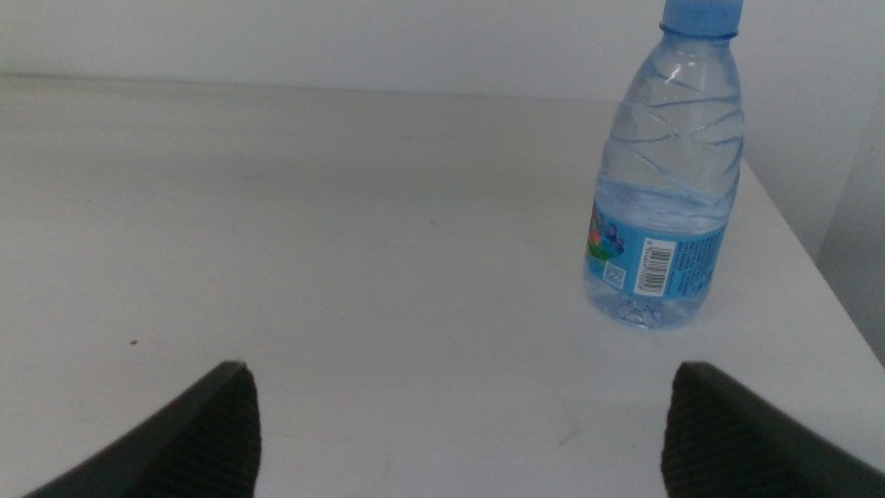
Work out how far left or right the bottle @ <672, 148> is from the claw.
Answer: Right: 102 mm
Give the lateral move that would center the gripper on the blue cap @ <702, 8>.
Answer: Right: 105 mm
